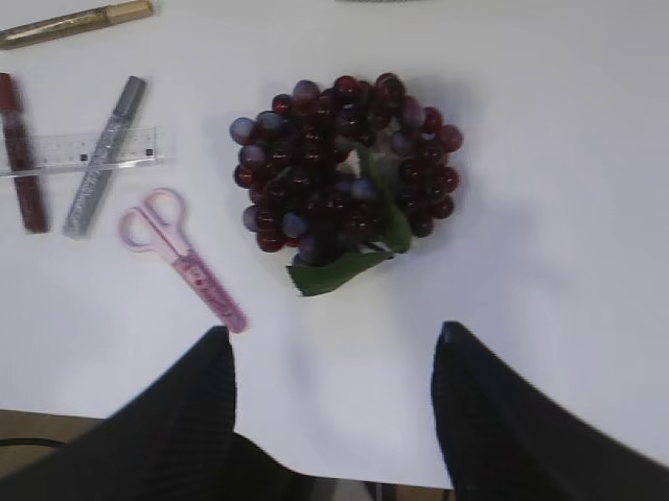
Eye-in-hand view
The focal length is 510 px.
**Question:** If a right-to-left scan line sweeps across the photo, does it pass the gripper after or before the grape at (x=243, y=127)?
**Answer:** before

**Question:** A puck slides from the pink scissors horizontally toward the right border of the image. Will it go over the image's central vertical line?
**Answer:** yes

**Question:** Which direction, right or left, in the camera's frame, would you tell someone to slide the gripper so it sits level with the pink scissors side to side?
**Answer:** left

